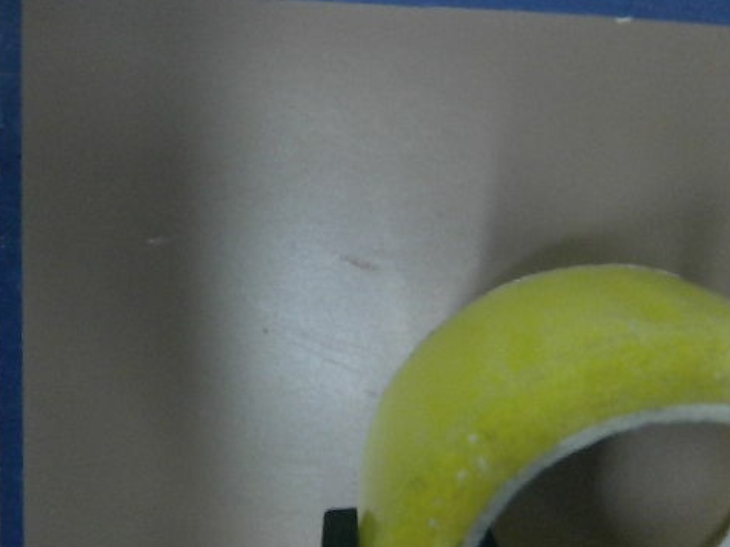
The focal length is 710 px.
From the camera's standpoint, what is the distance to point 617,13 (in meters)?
0.173

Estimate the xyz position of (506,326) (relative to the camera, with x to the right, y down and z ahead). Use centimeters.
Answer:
(2.8, 1.1, 14.2)

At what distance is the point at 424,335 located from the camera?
0.196 metres

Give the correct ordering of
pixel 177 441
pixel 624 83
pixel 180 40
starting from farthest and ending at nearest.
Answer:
pixel 177 441 > pixel 180 40 > pixel 624 83

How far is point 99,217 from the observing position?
210 millimetres

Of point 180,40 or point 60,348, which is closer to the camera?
point 180,40

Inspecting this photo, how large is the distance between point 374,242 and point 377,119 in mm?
32

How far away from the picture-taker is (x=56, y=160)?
210 mm

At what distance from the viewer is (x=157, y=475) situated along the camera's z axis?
22.1 centimetres

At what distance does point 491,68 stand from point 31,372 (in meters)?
0.167

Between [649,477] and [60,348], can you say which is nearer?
[649,477]

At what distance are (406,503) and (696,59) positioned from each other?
4.87 inches

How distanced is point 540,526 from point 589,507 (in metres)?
0.014

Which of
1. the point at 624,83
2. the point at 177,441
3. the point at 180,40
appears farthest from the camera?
the point at 177,441

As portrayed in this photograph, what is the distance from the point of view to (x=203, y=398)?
213mm

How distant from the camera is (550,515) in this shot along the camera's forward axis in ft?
0.645

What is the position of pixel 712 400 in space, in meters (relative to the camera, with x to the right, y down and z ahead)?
(0.057, 0.021, 0.118)

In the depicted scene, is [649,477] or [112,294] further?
[112,294]

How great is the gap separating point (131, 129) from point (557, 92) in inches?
4.60

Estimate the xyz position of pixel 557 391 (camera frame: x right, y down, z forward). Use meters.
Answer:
(0.033, 0.020, 0.122)

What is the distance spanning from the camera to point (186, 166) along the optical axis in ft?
0.663

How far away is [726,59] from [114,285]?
174 mm

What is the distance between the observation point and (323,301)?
0.657 ft
